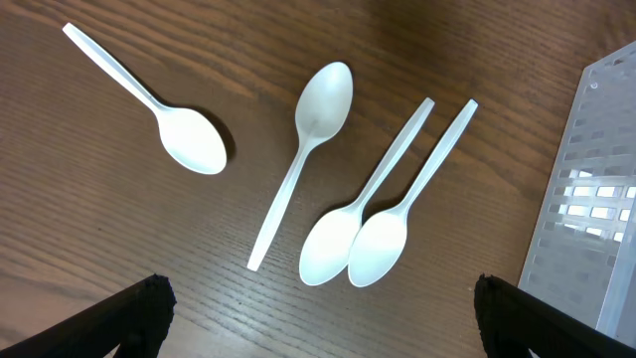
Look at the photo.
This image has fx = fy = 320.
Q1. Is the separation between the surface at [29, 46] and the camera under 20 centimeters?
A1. no

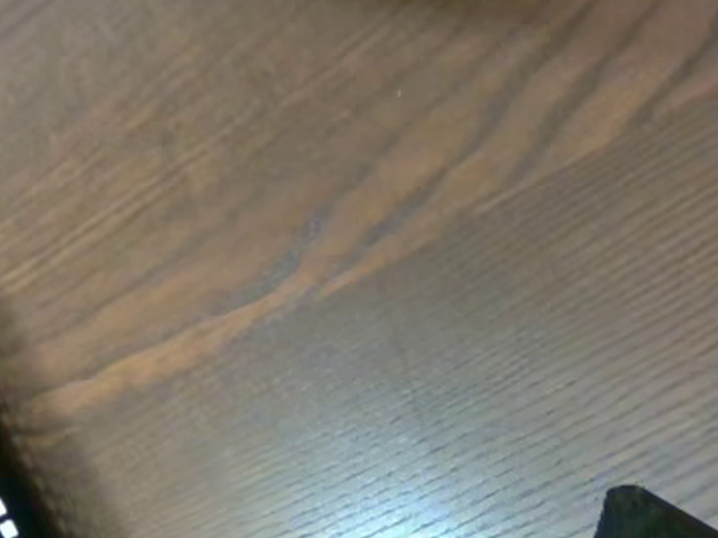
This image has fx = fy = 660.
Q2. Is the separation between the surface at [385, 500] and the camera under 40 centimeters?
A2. yes

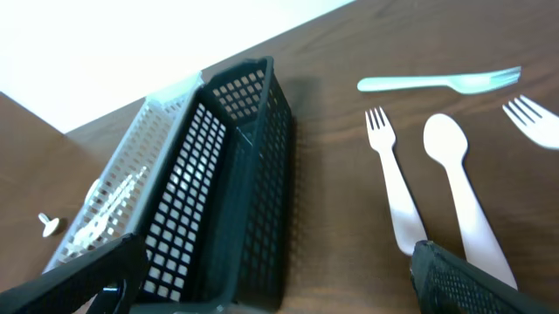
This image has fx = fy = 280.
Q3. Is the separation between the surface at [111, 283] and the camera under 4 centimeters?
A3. no

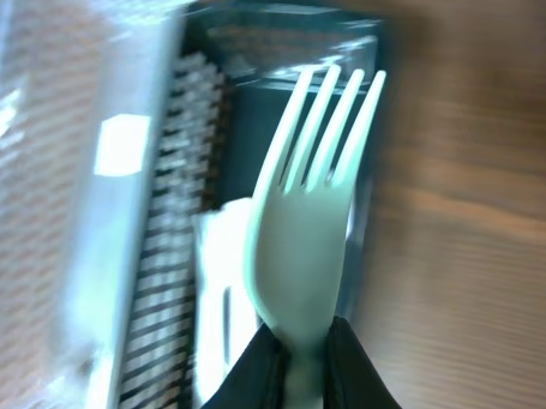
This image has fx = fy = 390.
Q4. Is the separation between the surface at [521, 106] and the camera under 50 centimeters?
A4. yes

